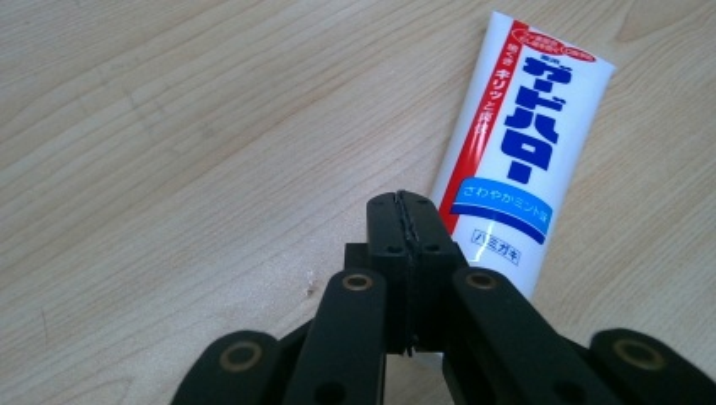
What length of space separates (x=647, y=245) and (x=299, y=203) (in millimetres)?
138

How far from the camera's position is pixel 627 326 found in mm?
133

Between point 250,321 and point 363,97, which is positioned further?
point 363,97

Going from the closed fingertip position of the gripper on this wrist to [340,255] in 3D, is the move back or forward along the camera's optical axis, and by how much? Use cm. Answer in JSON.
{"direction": "forward", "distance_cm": 2.6}

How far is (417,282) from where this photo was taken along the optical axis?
7.8cm

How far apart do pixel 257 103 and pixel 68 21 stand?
0.342 feet

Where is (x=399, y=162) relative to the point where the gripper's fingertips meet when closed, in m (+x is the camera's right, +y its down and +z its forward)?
(0.007, -0.024, 0.039)

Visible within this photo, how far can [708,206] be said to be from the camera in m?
0.149

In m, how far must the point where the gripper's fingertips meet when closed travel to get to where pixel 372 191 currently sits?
0.037

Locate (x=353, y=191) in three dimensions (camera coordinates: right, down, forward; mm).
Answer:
(-2, -5, 148)

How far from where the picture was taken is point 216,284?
13.5cm

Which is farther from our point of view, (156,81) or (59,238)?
(156,81)

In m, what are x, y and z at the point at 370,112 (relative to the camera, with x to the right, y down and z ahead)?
(0.005, -0.040, 0.160)

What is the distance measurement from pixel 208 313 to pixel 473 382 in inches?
3.92

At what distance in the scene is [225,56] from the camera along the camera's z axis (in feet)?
0.553

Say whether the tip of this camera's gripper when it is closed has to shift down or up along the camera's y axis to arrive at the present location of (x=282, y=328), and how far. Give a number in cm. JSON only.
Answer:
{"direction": "down", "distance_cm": 3.7}

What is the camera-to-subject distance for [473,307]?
0.064 meters

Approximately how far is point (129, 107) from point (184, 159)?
3.8 cm

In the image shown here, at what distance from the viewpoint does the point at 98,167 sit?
14.9 centimetres

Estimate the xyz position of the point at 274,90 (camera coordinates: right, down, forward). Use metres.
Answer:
(-0.037, -0.050, 0.163)

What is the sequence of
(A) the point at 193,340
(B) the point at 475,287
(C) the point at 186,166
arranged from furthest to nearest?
(C) the point at 186,166 > (A) the point at 193,340 > (B) the point at 475,287

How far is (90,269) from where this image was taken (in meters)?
0.136

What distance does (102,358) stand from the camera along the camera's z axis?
0.126m

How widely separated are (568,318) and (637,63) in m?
0.128

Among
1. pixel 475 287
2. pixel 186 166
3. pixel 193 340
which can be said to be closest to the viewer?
pixel 475 287

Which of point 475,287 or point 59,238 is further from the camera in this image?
point 59,238

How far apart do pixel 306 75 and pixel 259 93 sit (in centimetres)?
2.3
